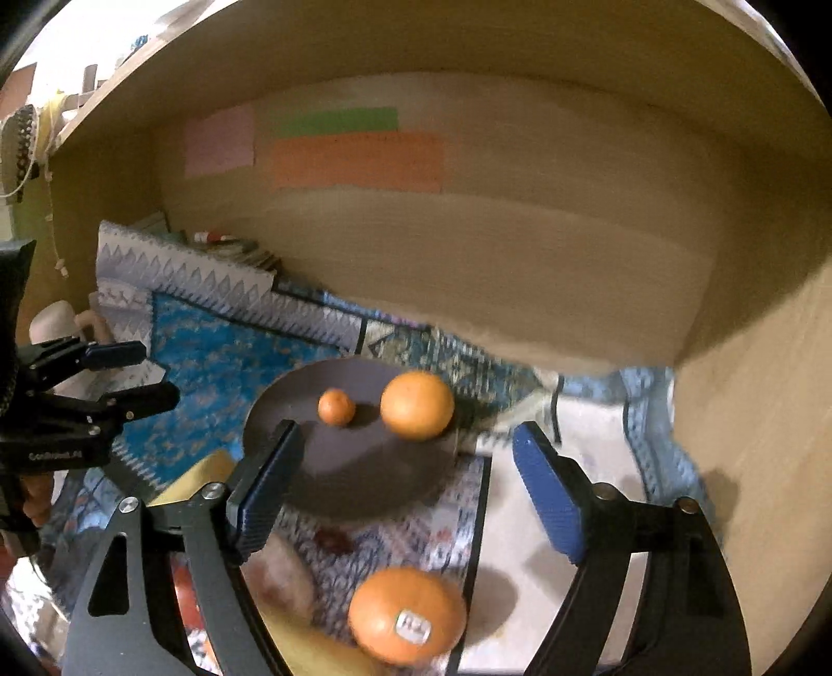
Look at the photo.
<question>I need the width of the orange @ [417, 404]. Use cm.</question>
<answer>6.3 centimetres.</answer>
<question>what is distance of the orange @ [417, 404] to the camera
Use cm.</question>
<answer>26.1 centimetres.</answer>
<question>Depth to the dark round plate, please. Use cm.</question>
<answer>25.1 centimetres.</answer>
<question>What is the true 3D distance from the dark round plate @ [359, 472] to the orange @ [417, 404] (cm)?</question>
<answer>7.5 centimetres.</answer>
